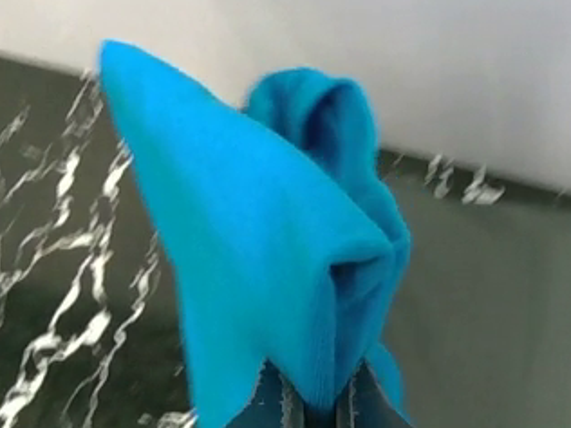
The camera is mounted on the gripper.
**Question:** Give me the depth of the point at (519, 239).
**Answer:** approx. 46.9 cm

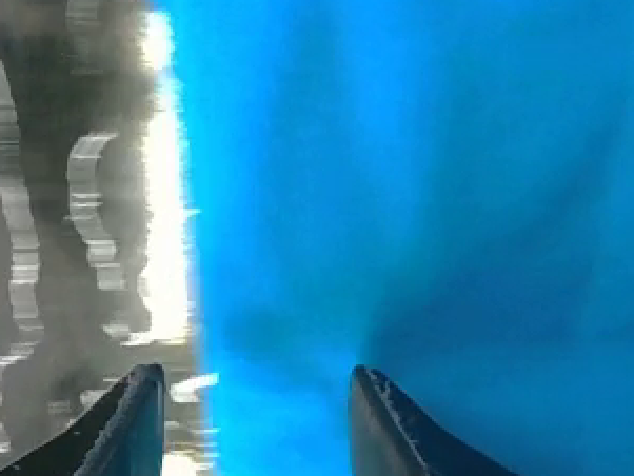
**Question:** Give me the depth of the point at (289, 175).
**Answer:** approx. 15.8 cm

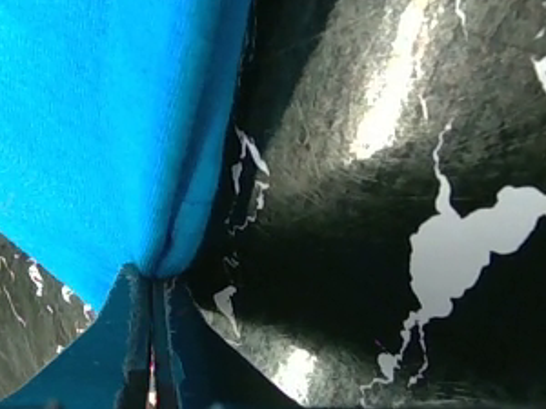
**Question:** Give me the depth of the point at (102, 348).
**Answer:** approx. 9.5 cm

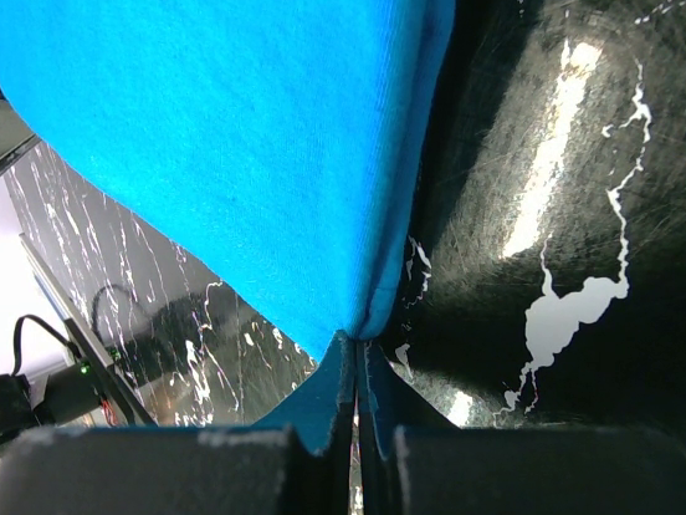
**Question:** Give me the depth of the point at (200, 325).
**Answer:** approx. 26.6 cm

